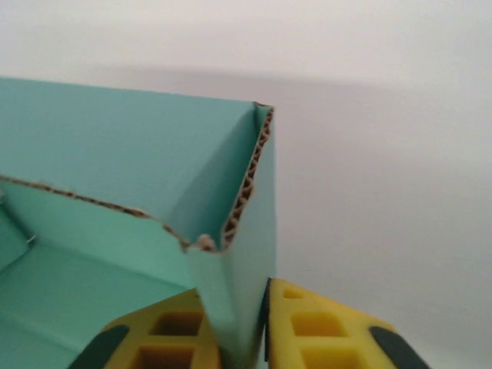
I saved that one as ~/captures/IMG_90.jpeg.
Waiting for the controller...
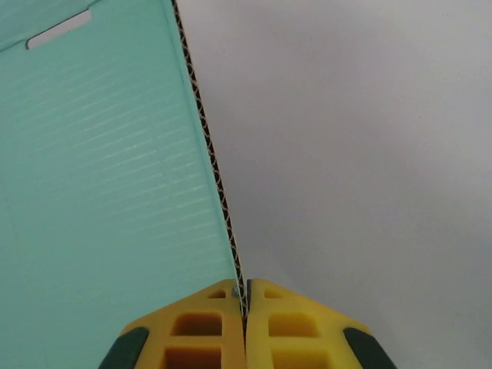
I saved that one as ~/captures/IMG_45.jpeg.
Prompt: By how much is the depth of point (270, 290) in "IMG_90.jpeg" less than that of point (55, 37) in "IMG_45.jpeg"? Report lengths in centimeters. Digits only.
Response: 5.6

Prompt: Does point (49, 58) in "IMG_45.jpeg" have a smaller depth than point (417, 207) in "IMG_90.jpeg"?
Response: Yes

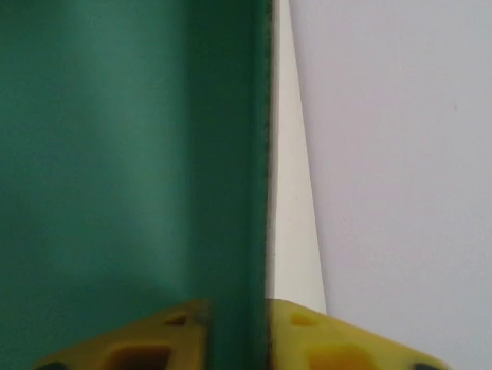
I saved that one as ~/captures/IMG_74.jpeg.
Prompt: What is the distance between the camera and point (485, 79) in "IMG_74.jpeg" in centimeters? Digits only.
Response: 44.0

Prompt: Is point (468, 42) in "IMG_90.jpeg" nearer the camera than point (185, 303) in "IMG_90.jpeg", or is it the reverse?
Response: point (185, 303) in "IMG_90.jpeg"

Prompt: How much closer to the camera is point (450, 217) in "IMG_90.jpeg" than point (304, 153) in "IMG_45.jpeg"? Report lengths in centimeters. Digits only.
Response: 4.8

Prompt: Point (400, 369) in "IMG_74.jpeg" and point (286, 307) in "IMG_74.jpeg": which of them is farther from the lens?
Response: point (286, 307) in "IMG_74.jpeg"

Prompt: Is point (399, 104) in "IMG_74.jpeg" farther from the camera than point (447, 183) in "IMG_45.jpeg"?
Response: Yes

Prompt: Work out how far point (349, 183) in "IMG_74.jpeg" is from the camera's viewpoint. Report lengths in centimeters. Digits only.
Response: 54.3

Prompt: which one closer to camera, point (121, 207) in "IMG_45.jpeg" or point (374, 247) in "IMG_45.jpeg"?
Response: point (121, 207) in "IMG_45.jpeg"

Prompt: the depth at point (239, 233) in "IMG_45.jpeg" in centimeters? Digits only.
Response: 20.2

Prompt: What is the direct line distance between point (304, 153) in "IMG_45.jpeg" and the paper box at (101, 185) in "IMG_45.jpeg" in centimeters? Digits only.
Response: 12.8

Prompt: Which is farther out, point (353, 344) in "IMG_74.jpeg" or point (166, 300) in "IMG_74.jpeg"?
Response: point (166, 300) in "IMG_74.jpeg"

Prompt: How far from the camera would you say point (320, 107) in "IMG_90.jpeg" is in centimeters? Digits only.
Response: 19.8

